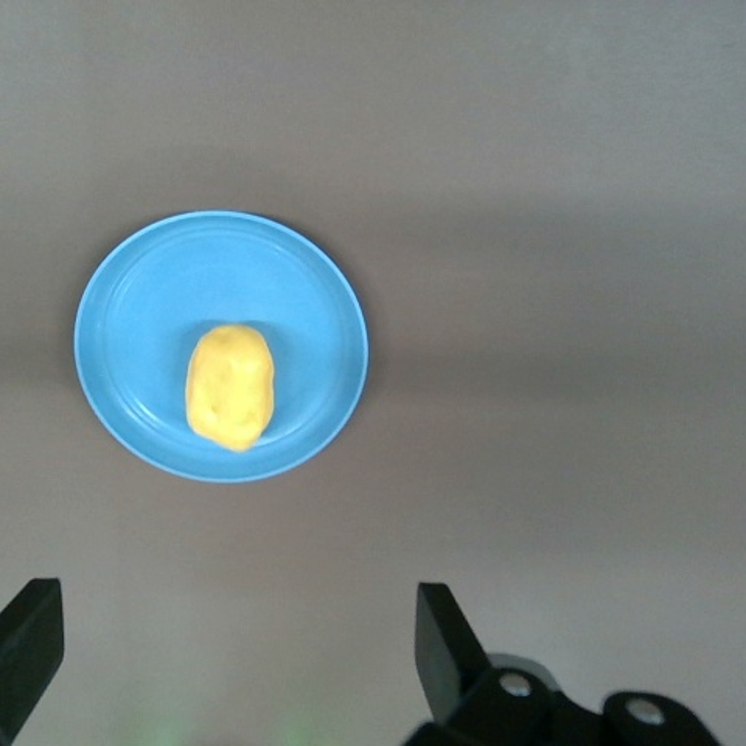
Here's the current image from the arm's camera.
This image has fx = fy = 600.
the yellow potato at 230,369 width (real) (metres)	0.06
width of the light-blue plate at 196,272 in scene (metres)	0.20
the yellow potato at 230,369 max extent (metres)	0.08
